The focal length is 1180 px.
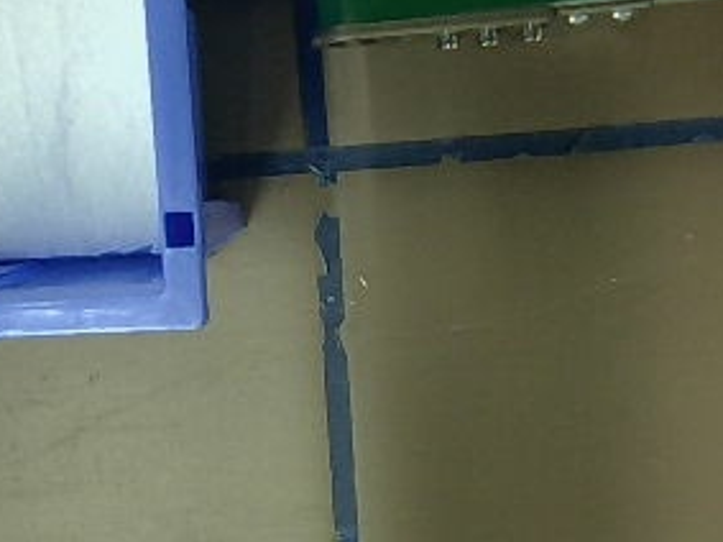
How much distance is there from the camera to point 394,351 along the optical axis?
1.600ft

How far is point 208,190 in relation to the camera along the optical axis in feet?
1.578

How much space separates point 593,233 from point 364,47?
119mm

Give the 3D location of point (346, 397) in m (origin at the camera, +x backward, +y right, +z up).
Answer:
(-0.489, -0.006, -0.052)

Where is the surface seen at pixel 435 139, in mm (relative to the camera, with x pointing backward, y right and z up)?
(-482, 29, 52)

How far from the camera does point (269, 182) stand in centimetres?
48.2

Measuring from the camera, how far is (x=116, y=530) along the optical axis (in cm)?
49.1

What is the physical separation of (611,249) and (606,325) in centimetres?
3.1

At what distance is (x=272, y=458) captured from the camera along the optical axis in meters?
0.490

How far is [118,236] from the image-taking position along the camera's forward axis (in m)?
0.451

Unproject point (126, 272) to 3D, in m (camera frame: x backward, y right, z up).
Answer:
(-0.407, -0.081, 0.000)

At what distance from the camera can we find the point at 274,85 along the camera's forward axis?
18.86 inches

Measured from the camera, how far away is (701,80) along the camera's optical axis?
48.2 cm

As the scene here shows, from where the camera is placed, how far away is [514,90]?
0.481m

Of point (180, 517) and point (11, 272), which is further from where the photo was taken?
point (180, 517)

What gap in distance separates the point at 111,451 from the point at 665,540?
0.769 ft

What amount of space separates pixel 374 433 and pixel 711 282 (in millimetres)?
149

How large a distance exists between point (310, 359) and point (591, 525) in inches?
5.36

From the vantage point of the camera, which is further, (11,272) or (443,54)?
(443,54)

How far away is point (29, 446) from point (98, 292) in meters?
0.156
